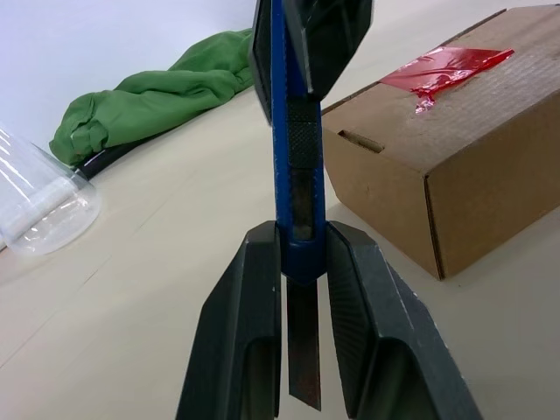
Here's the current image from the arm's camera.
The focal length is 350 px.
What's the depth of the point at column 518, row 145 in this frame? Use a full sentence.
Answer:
Looking through the camera, the point at column 518, row 145 is about 128 mm away.
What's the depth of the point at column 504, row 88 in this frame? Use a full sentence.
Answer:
Looking through the camera, the point at column 504, row 88 is about 140 mm away.
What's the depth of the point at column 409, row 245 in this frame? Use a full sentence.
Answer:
Looking through the camera, the point at column 409, row 245 is about 158 mm away.
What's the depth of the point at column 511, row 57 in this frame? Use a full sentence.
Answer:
Looking through the camera, the point at column 511, row 57 is about 162 mm away.
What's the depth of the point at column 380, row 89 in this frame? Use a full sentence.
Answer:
Looking through the camera, the point at column 380, row 89 is about 192 mm away.
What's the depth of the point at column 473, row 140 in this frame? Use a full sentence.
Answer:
Looking through the camera, the point at column 473, row 140 is about 121 mm away.
